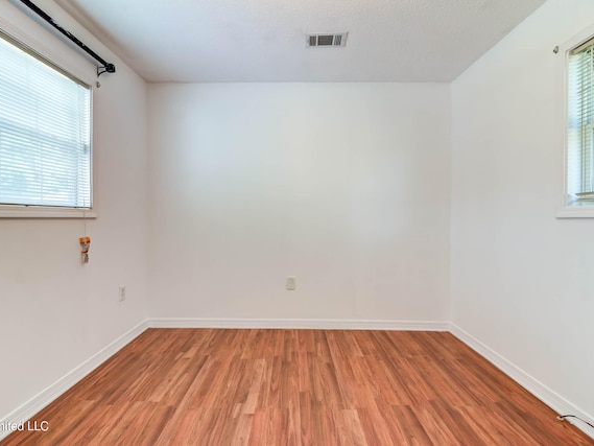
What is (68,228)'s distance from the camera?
176 cm

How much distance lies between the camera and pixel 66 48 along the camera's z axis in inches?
69.0

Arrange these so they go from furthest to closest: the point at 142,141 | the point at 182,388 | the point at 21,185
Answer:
the point at 142,141
the point at 182,388
the point at 21,185

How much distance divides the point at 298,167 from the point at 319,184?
283mm

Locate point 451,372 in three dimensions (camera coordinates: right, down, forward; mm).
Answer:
(1135, 1097, 1971)

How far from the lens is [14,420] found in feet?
4.56

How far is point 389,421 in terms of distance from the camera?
4.84 feet

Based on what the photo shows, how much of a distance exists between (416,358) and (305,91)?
104 inches

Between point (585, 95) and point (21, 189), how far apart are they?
10.5ft

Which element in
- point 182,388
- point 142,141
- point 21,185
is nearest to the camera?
point 21,185

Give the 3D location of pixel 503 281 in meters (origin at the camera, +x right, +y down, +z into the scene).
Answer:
(1.58, 0.45, 2.06)

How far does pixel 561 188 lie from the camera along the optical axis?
5.26ft

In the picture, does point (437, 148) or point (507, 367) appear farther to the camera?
point (437, 148)

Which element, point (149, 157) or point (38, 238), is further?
point (149, 157)

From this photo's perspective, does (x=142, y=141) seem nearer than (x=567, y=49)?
No

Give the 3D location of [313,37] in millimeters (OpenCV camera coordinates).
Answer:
(126, -1410, 2017)

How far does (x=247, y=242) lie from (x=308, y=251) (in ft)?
2.07

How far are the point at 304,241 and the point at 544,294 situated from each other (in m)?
1.84

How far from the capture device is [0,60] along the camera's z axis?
4.44ft

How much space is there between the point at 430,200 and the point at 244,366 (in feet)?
7.58

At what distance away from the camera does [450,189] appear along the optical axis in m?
2.72

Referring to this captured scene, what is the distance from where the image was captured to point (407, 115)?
2723 millimetres

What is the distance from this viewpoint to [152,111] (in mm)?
2712
